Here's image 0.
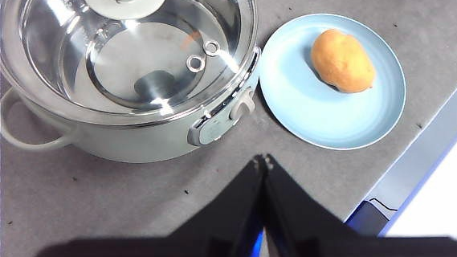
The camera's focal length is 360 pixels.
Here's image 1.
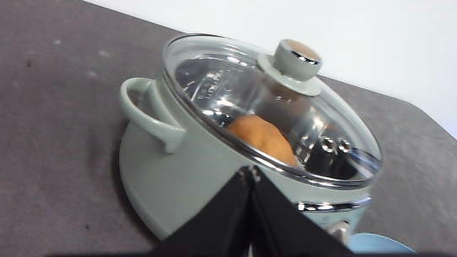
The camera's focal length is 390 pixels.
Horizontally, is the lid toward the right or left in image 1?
Right
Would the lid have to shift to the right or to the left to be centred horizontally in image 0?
Right
